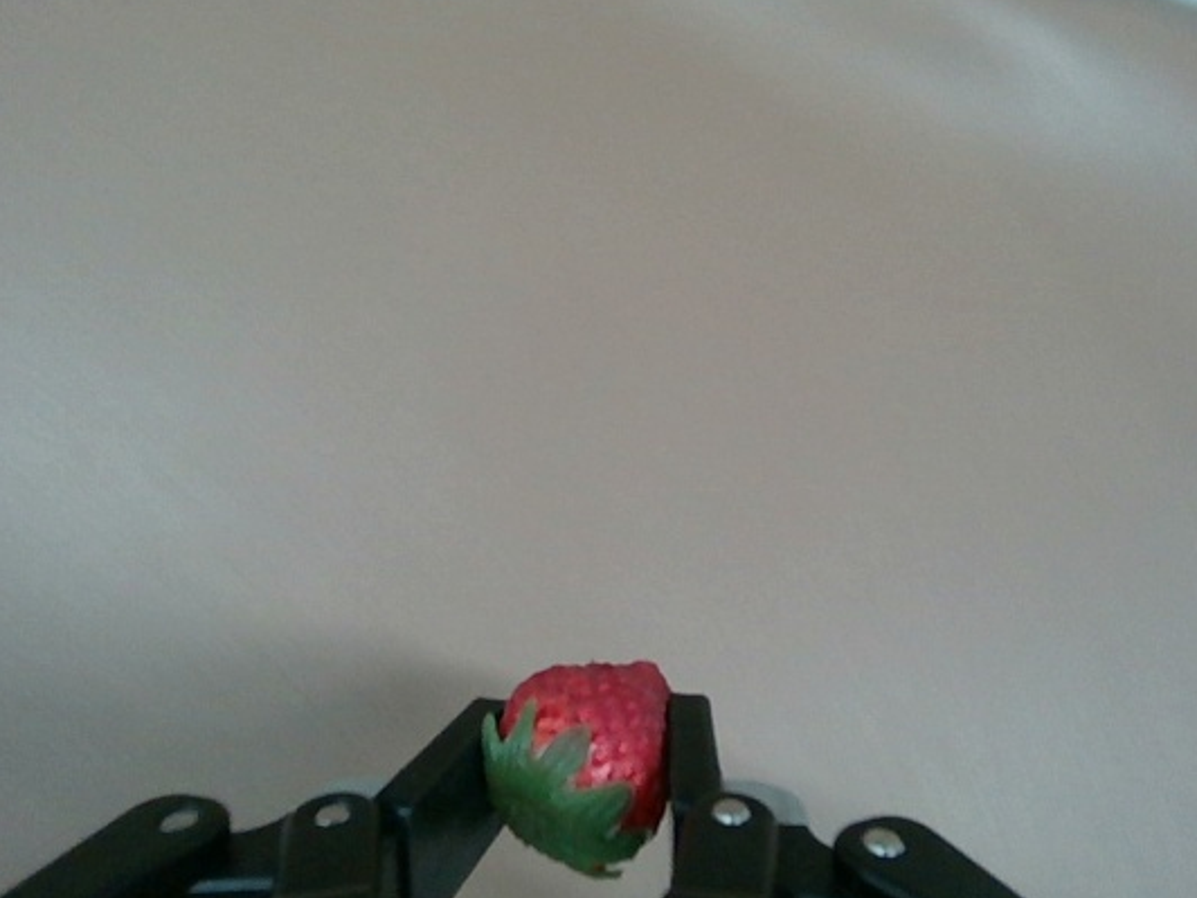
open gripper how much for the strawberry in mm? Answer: 27 mm
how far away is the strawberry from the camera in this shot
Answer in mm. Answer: 131 mm
